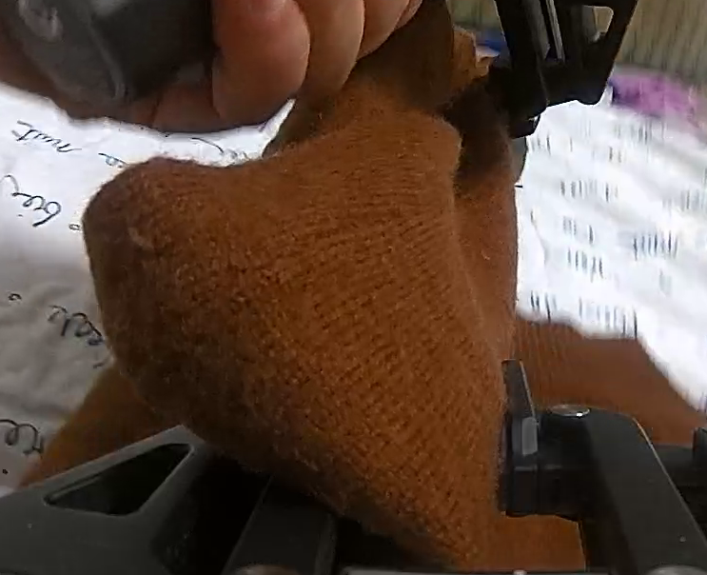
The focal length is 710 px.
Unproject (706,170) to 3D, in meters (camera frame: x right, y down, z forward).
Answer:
(0.349, -0.112, 0.634)

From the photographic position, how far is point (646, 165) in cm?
61.0

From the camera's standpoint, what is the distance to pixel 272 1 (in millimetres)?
109

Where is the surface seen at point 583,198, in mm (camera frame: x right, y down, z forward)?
(174, -67, 514)

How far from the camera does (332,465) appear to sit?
73mm

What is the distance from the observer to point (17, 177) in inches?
12.28

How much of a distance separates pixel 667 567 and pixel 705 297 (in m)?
0.40

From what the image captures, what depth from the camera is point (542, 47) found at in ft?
0.59

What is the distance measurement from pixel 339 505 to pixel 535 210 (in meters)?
0.43

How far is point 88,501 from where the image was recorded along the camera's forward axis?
7.7 cm

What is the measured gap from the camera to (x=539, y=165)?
554mm

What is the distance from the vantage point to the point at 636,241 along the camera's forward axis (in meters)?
0.47

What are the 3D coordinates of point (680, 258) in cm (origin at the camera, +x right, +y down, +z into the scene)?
(22.4, -1.7, 45.1)

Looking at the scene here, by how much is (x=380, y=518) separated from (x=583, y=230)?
16.66 inches

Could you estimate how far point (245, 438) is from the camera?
7.4cm
